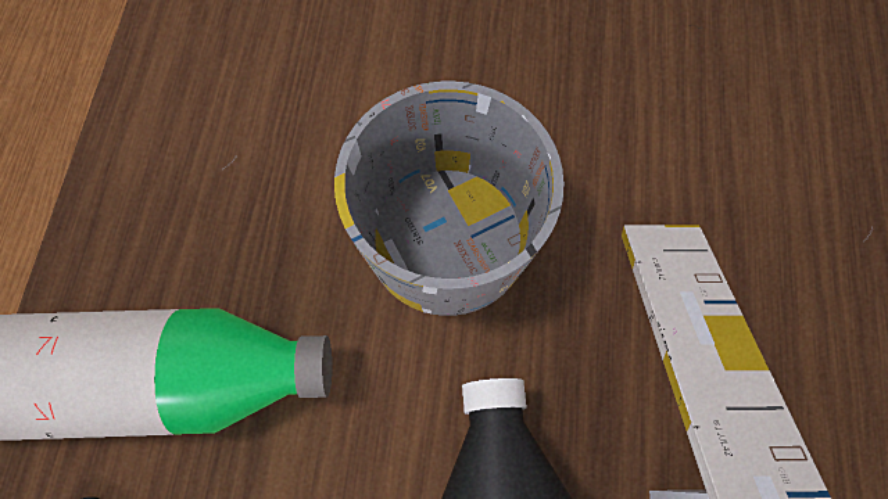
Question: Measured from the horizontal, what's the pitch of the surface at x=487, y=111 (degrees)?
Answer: 85

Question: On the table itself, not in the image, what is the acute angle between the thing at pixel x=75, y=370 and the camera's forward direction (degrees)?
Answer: 87

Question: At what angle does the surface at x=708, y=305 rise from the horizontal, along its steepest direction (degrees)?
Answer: 29

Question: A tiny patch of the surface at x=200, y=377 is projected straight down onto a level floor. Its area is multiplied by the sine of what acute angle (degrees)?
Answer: 61

